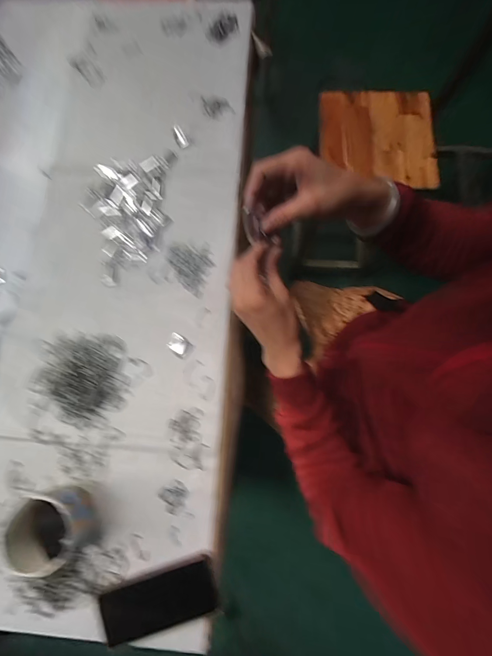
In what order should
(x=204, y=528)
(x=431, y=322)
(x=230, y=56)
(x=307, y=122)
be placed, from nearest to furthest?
(x=431, y=322)
(x=204, y=528)
(x=230, y=56)
(x=307, y=122)

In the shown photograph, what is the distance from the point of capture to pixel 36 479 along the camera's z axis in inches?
17.81

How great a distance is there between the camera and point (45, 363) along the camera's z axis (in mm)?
493

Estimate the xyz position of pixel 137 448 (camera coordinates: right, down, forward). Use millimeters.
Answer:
(-174, 193, 460)

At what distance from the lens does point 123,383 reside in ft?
1.582

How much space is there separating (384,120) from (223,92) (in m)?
0.426

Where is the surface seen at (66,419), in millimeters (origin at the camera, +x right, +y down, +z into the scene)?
(-294, 149, 470)

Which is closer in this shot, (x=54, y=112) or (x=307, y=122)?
(x=54, y=112)

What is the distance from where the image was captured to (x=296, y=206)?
0.951ft

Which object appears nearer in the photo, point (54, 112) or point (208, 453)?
point (208, 453)

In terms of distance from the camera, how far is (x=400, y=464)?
0.981ft

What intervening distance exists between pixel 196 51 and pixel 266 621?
6.193 feet

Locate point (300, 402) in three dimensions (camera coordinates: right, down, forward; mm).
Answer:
(62, 86, 330)

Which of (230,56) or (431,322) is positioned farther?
(230,56)

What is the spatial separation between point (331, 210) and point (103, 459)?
48.4cm

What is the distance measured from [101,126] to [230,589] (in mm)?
1597

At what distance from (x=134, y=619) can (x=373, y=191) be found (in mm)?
623

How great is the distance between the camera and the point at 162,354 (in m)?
0.494

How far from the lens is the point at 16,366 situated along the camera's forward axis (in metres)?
0.492

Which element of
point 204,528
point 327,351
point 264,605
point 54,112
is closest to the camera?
point 204,528

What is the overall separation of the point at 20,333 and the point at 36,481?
9.72 inches

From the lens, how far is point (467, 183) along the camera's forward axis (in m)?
1.181

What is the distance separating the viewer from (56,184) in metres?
0.576
